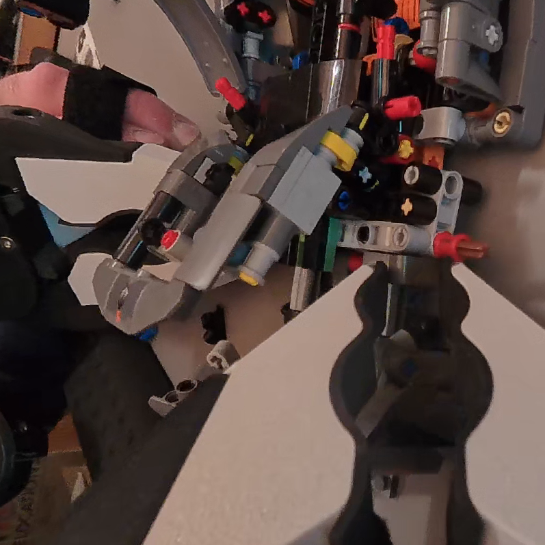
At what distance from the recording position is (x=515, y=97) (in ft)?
0.43

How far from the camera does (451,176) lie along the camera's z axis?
0.478 ft

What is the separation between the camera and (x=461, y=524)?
0.07 meters

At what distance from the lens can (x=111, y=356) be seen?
15.20 inches

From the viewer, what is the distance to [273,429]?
0.08 meters

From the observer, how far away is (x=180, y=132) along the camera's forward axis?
25.8 cm

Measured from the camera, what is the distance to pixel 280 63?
0.695ft
